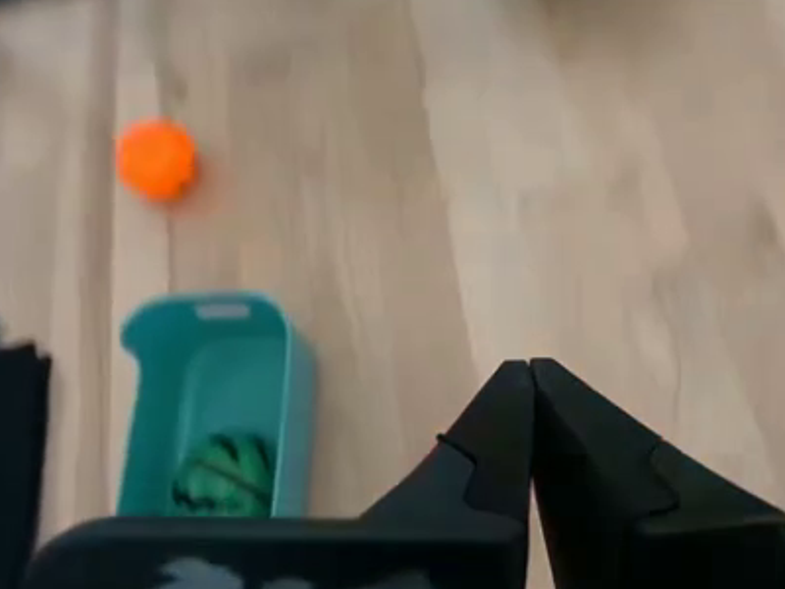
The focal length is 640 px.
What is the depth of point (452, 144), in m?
0.417
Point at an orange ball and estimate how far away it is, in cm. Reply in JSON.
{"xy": [157, 146], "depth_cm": 41.5}
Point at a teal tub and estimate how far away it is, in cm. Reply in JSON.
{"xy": [218, 350], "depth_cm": 39.5}
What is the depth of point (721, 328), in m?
0.349
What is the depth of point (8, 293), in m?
0.439
